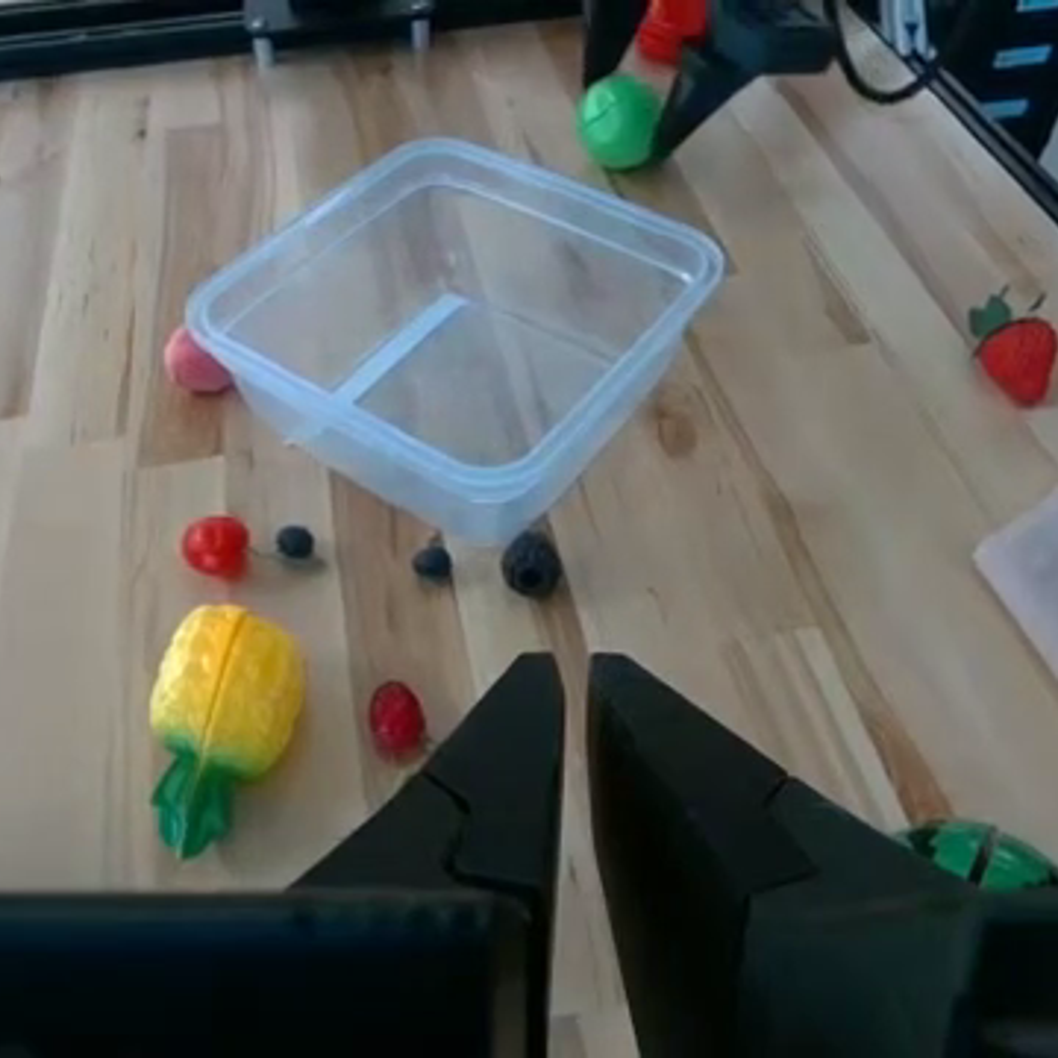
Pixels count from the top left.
(1) A gripper sweeps horizontally across the image from the right edge to the left edge. Which does it pass first, the strawberry at pixel column 1018, row 342 or the round red toy fruit at pixel column 398, row 730?
Options: the round red toy fruit | the strawberry
Solution: the strawberry
(2) To place a cup beside the yellow fruit at pixel column 230, row 686 on the side away from the strawberry at pixel column 1018, row 342, should it go right or left of the yellow fruit at pixel column 230, row 686 in the image?
Options: right | left
Solution: left
(3) Would you need to add to the yellow fruit at pixel column 230, row 686's x-coordinate to reach the centre's x?
Options: yes | no
Solution: yes
